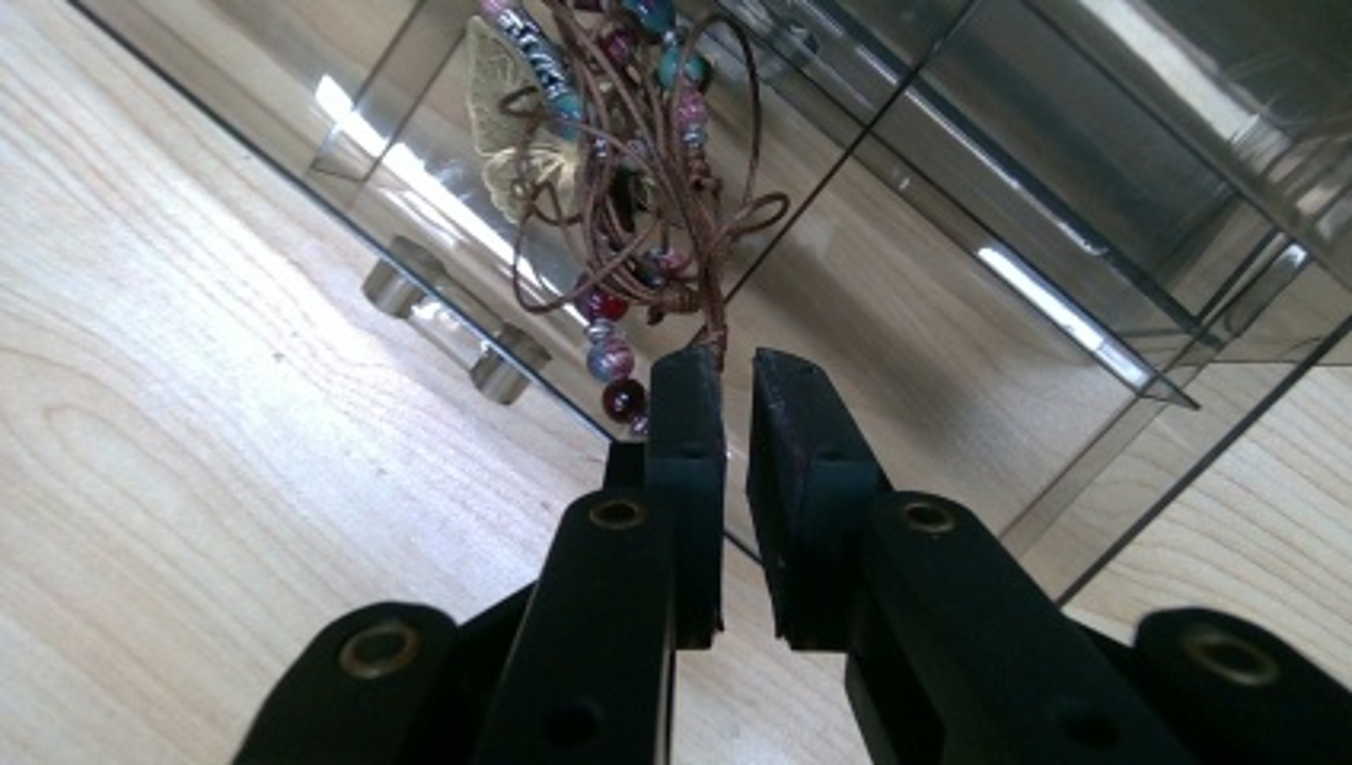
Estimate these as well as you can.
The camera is 6.5 in above the tabletop.
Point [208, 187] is 0.0 in above the tabletop.
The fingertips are 2.1 in off the tabletop.
